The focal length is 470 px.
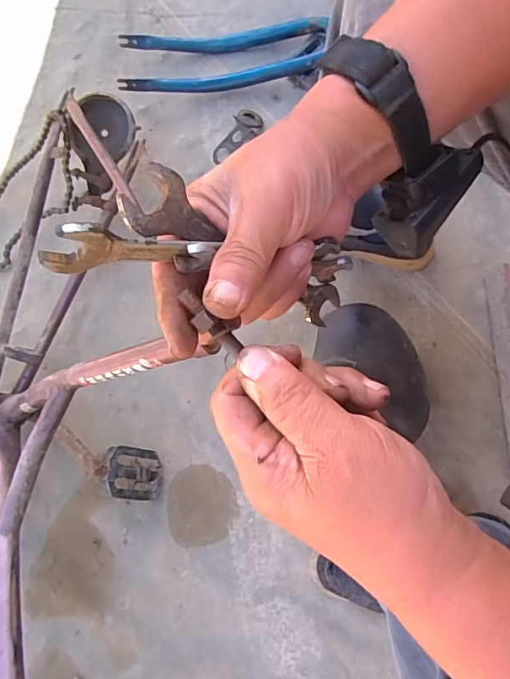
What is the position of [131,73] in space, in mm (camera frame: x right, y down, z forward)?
(-226, -486, 851)

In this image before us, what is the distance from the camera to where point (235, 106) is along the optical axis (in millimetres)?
795

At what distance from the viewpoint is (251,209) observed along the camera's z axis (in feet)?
0.692

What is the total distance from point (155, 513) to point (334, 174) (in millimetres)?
586

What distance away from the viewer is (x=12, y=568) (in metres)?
0.529

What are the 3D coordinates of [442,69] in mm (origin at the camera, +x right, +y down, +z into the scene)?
(95, -137, 237)

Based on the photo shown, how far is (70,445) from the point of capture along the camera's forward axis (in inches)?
25.58

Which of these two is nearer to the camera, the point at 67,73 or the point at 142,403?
the point at 142,403

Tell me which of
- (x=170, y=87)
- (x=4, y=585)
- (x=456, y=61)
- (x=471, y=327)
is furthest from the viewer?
(x=170, y=87)

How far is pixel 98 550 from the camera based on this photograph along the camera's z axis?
2.225 feet

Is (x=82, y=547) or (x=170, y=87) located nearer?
(x=82, y=547)

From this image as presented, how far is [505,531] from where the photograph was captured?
0.575 meters

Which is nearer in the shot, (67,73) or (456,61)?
(456,61)

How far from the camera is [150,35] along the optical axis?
0.841 meters

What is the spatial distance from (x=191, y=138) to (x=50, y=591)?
0.736 m

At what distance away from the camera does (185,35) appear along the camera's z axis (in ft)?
2.872

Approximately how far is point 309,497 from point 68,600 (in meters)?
0.616

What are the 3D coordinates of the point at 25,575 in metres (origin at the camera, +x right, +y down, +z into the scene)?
(-0.314, 0.323, 0.654)

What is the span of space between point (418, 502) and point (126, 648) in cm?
61.6

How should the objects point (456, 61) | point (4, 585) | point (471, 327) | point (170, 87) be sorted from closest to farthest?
point (456, 61), point (4, 585), point (471, 327), point (170, 87)

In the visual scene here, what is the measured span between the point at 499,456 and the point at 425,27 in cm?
61.4

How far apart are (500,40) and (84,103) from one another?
65.2 centimetres

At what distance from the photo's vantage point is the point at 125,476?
2.118 ft
